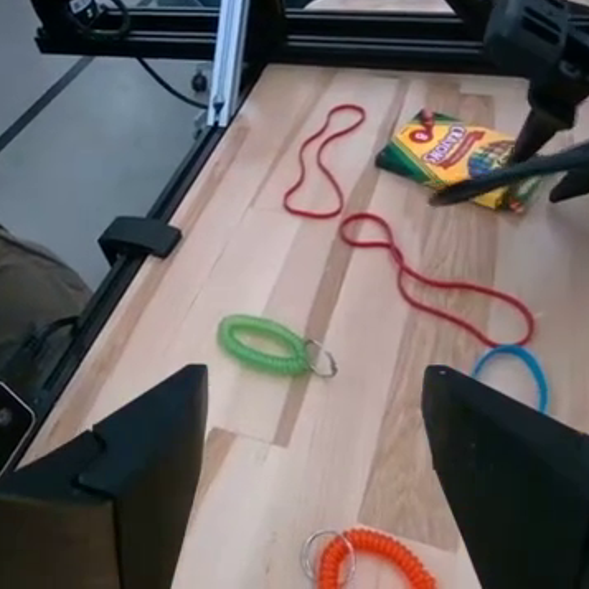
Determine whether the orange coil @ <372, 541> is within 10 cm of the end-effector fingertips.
nope
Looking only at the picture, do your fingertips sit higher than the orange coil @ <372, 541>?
yep
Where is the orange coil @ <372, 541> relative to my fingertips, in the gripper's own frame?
3.8 cm right, then 13.6 cm down, then 9.3 cm forward
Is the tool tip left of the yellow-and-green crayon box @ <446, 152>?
yep
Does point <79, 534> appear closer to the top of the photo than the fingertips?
nope
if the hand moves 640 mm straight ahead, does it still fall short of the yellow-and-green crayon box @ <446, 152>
nope
